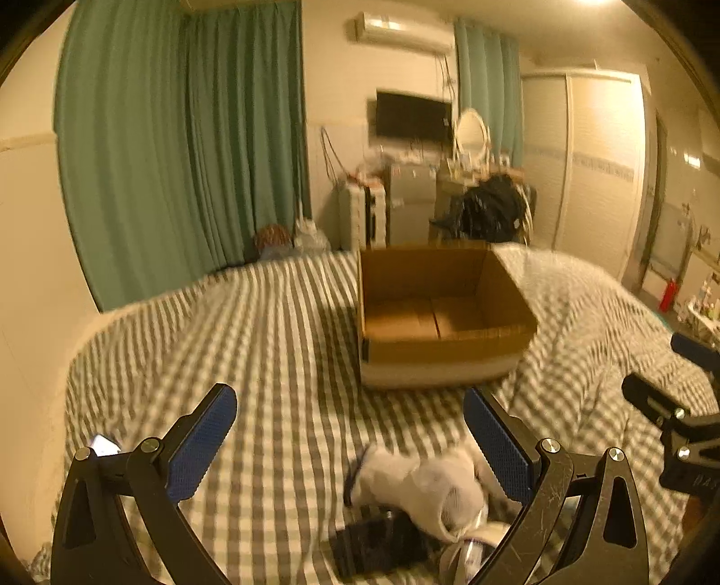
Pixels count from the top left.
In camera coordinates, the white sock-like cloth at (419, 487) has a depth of seven inches.
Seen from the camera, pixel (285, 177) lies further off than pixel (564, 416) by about seventy-three inches.
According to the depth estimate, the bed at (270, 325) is fifteen inches from the camera.
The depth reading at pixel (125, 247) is thirty-two inches.
